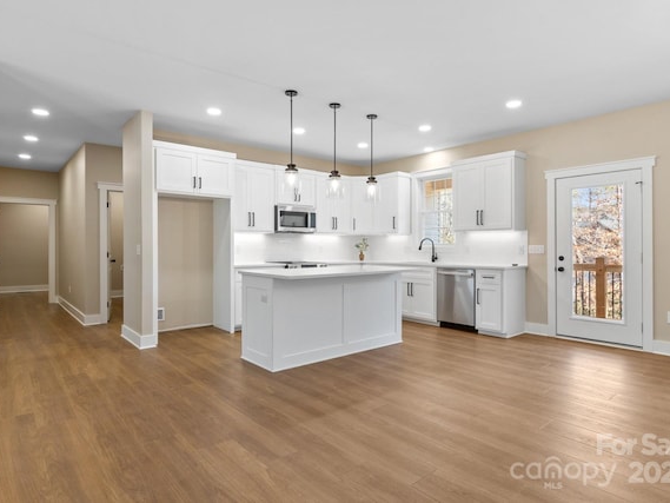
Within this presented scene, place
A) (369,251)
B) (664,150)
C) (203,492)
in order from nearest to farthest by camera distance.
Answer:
(203,492) < (664,150) < (369,251)

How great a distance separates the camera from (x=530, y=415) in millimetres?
2840

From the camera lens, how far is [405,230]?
7153 millimetres

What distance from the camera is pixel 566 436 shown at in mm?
2525

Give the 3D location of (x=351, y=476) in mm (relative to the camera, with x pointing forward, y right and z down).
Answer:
(2116, 85, 1143)

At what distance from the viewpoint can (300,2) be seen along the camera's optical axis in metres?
2.71

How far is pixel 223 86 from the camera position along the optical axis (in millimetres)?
4112

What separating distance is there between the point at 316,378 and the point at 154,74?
3102 mm

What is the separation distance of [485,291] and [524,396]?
2.45 m

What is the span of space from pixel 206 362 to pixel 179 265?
2132 mm

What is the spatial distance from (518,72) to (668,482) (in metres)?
3.24

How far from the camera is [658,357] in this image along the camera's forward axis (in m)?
4.31

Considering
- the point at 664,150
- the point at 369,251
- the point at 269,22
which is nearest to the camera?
the point at 269,22

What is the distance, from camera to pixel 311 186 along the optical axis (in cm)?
684

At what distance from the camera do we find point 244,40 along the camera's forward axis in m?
3.20

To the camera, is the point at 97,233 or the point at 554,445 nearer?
the point at 554,445

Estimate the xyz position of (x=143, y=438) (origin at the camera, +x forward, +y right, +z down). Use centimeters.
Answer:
(256, -117, 114)

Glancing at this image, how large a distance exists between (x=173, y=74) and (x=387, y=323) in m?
3.40

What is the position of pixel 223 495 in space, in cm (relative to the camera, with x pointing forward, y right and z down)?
(197, -52, 114)

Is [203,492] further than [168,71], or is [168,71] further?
[168,71]

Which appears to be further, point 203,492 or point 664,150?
point 664,150

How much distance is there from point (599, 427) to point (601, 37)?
2777 millimetres

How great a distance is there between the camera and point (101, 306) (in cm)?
647
